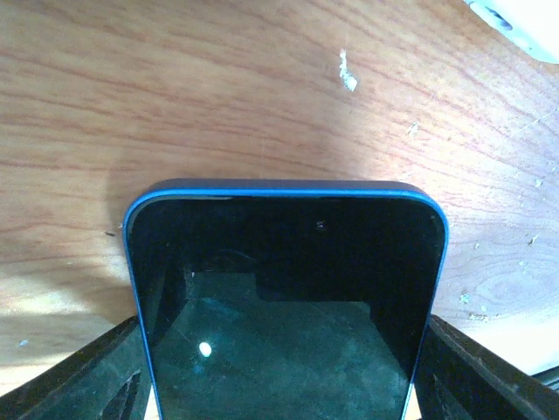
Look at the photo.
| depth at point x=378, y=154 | 10.6cm |
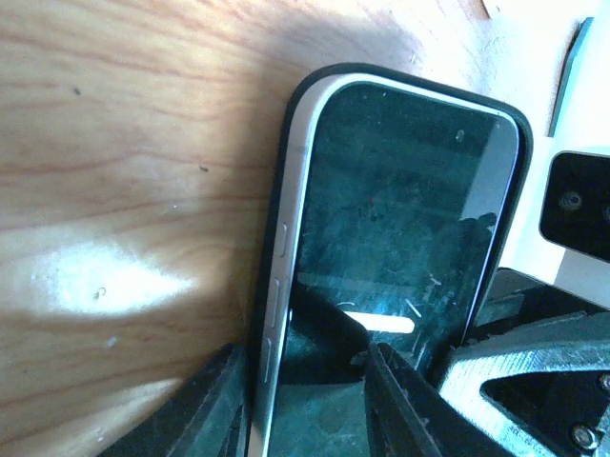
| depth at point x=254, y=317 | 9.3cm |
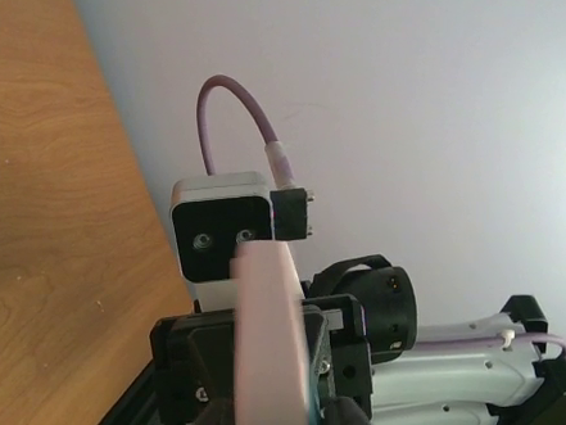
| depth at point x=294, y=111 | 72.1cm |
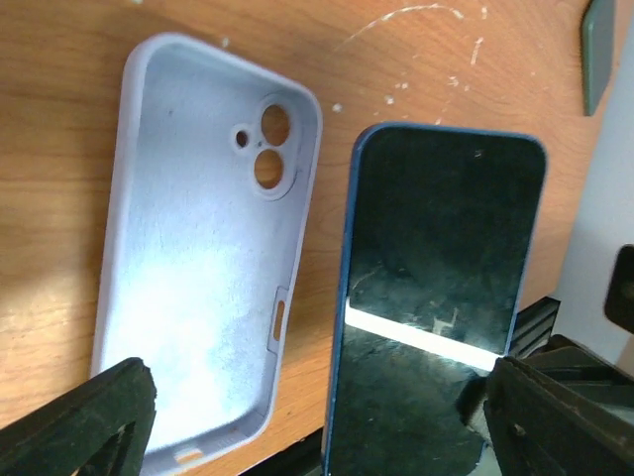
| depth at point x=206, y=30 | 13.0cm |
